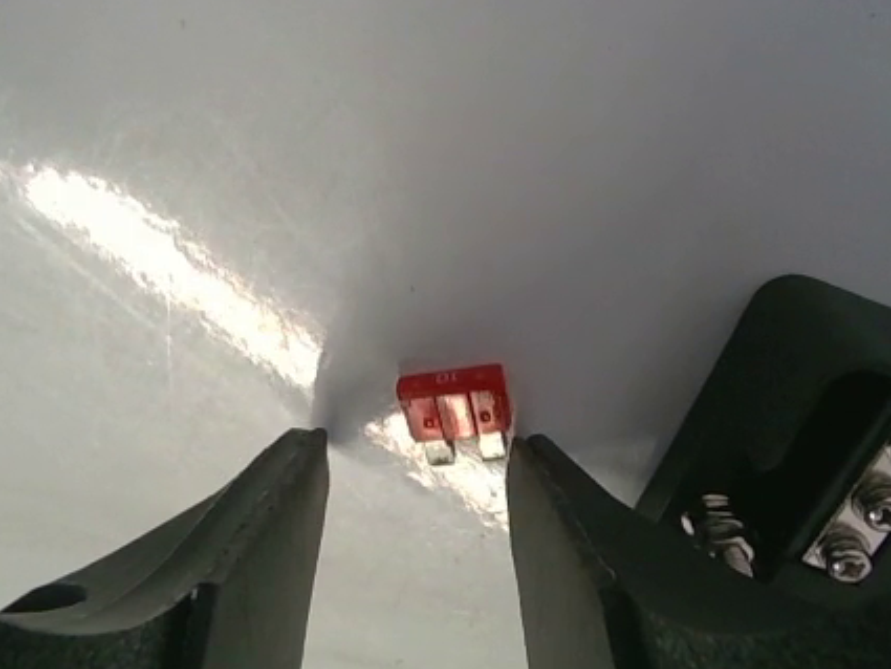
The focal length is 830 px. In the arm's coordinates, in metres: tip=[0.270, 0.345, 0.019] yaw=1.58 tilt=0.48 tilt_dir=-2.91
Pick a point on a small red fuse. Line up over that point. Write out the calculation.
Small red fuse: pixel (455, 405)
Spot straight below the gripper: (404, 435)
Gap right in the image ≈ 0.010 m
Gap up in the image ≈ 0.010 m
Image right, in the arm's axes = (cos(yaw), sin(yaw)) = (cos(1.58), sin(1.58)) = (-0.009, 1.000)
Image up, in the arm's axes = (-sin(yaw), cos(yaw)) = (-1.000, -0.009)
Move = gap right × image right + gap up × image up = 0.010 × (-0.009, 1.000) + 0.010 × (-1.000, -0.009) = (-0.010, 0.010) m
Goal = tip + move = (0.270, 0.345) + (-0.010, 0.010) = (0.260, 0.355) m
Distance to move = √((-0.010)² + 0.010²) = 0.014 m
Lined up already (within 0.02 m)? 0.014 < 0.02, so yes
